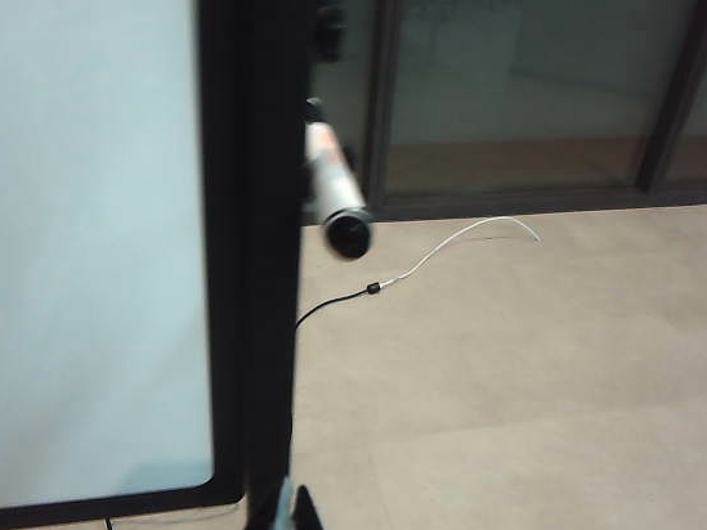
Say the depth of the marker pen near x=334, y=196. Answer in a sentence.
=> From the lens, the marker pen near x=334, y=196 is about 19 centimeters away.
What depth would a depth sensor at the camera report for the spot at pixel x=684, y=4? Answer in a sentence.
=> The spot at pixel x=684, y=4 sits 184 centimeters from the camera.
Range to the spot at pixel x=81, y=495? Answer in a sentence.
=> The estimated depth of the spot at pixel x=81, y=495 from the camera is 28 centimeters.
